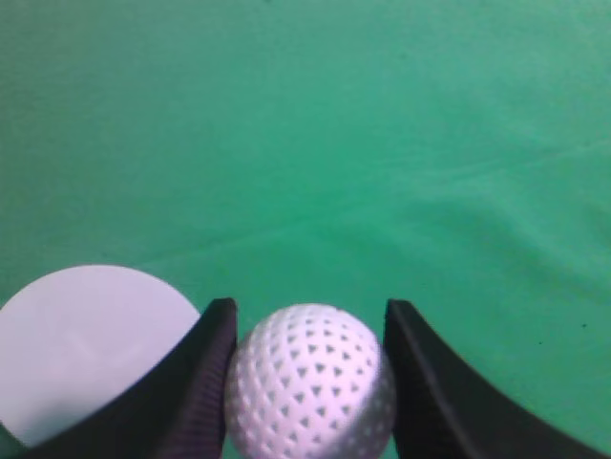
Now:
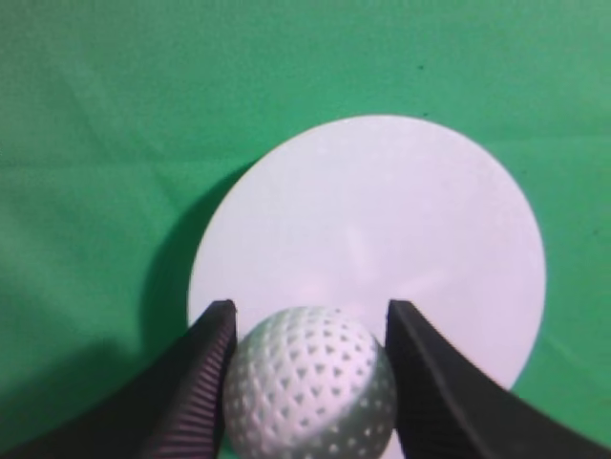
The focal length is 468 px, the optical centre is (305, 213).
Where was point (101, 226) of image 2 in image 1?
out of view
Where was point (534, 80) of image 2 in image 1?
[161, 222]
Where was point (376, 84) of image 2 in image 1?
[64, 243]
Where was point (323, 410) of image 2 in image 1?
moved
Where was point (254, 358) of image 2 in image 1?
moved
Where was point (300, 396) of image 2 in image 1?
moved
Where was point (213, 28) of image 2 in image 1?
out of view
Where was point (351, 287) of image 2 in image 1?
[80, 370]
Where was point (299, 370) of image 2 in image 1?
moved
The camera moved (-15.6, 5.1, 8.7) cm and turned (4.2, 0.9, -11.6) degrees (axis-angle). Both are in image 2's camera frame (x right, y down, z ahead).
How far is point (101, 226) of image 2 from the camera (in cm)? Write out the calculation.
Same point in image 1: out of view, so can't triangulate
Depth ≈ 16.4 cm
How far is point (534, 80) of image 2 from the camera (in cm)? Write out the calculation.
Same point in image 1: (161, 222)
Lens distortion: small
Without the rotation = (161, 222) rotated by (-4.2, -0.9, 11.6) degrees = (150, 226)
Parallax in x = 150 − 534 = -384 px
Pixels from centre = 150 − 305 = -155 px
Depth = (focal length × move right − pixels from centre × move ahead) / parallax = (468 × (-15.6) − (-155) × 8.7) / (-384) = (-7300.8 − (-1348.5)) / (-384) = -5952.3 / (-384) = 15.5 cm
